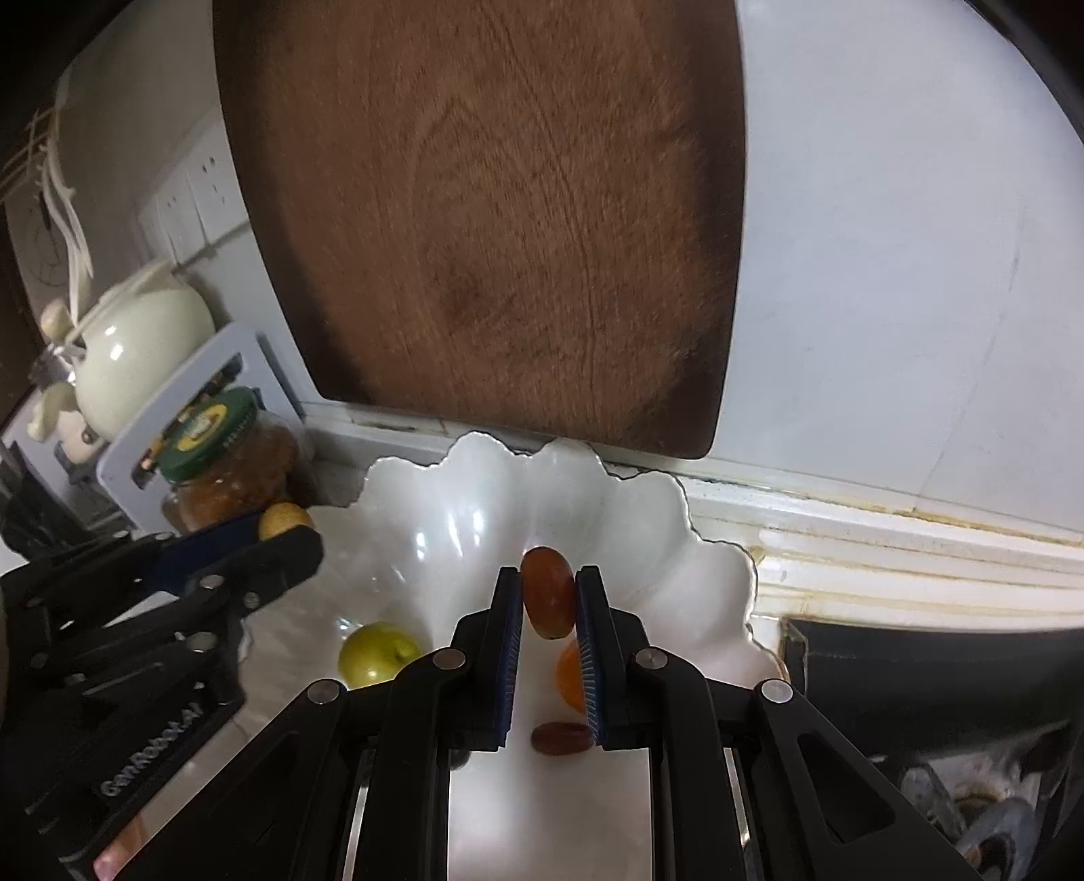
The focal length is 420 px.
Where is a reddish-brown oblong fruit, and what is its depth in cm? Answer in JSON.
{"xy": [547, 579], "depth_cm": 11.5}
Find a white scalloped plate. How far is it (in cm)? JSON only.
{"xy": [415, 555], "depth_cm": 25.8}
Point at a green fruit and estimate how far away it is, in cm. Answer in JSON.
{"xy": [378, 650], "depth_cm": 18.6}
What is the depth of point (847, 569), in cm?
22.5
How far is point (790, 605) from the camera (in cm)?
21.8
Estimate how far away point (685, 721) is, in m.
0.058
